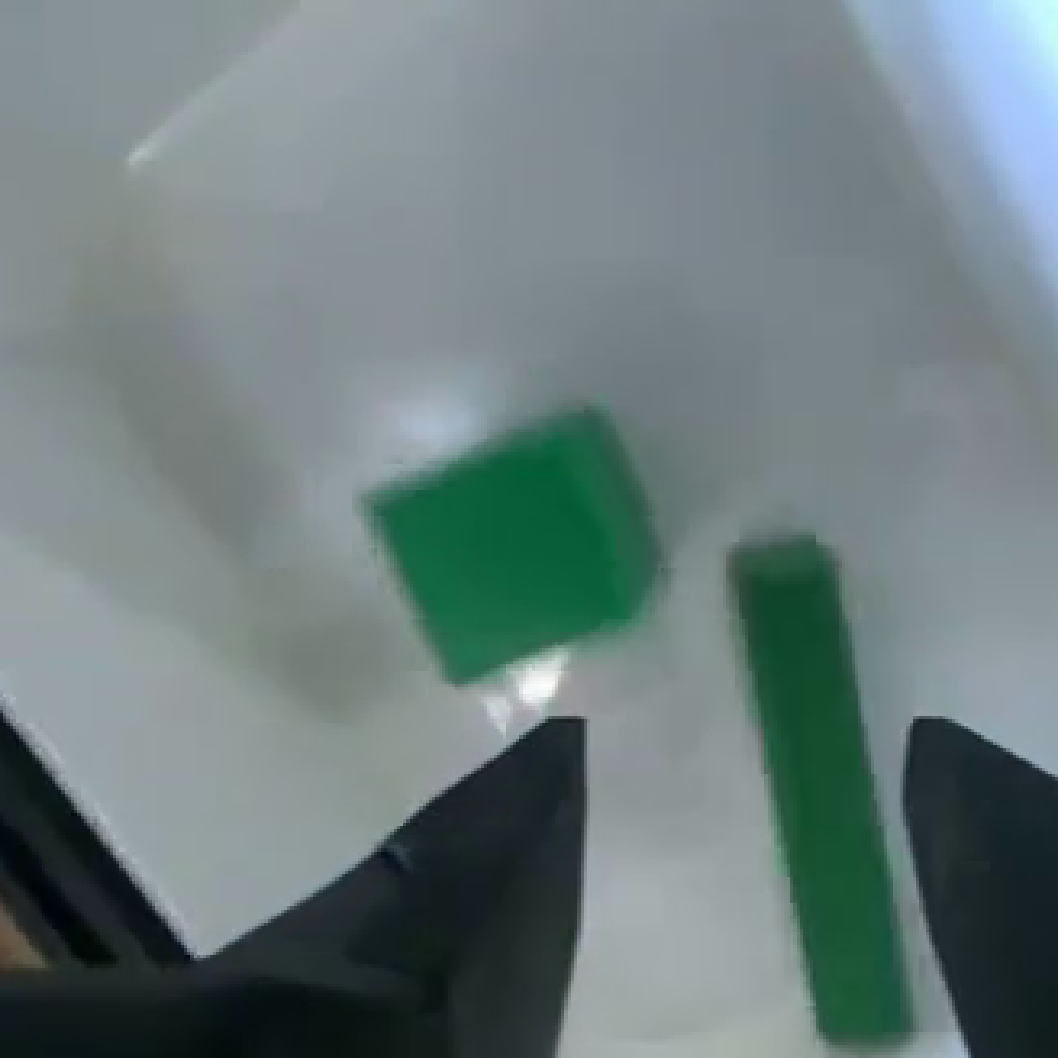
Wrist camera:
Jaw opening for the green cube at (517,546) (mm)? Approx. 40 mm
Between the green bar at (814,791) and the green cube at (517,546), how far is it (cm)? Approx. 6.4 cm
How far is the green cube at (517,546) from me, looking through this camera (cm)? Approx. 14.3 cm
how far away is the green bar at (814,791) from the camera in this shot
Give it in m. Approx. 0.168 m
